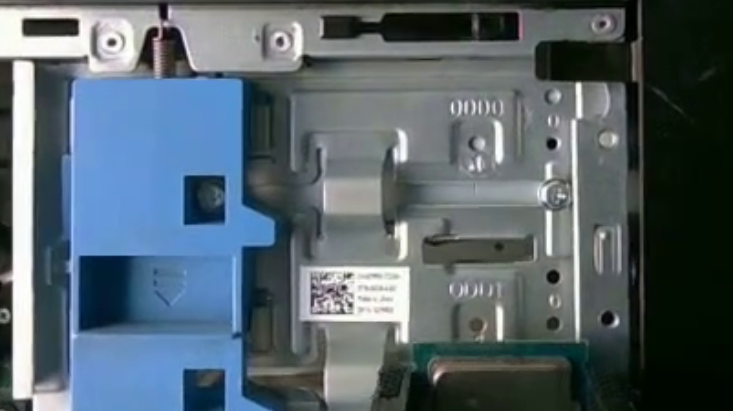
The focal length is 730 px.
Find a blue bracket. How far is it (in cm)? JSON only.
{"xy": [167, 229], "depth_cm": 16.2}
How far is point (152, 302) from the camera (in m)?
0.168
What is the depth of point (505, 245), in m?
0.173
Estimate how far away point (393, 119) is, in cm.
17.2
